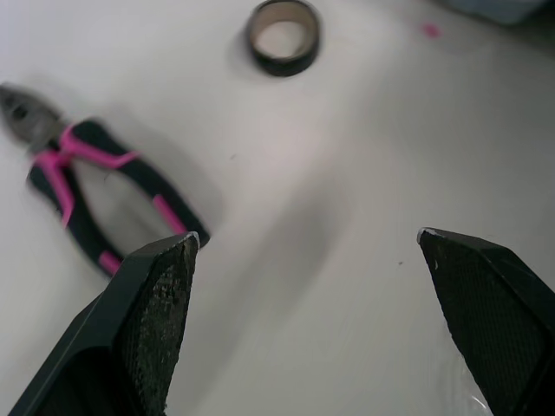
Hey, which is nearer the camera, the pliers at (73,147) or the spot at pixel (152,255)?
spot at pixel (152,255)
